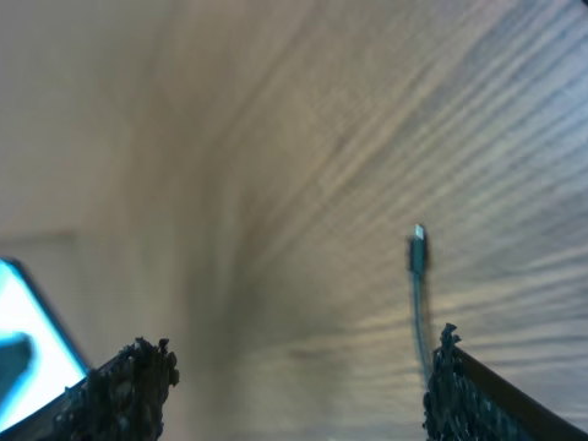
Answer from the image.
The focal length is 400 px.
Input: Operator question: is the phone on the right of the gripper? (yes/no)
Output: no
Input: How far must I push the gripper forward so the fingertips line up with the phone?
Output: around 11.1 cm
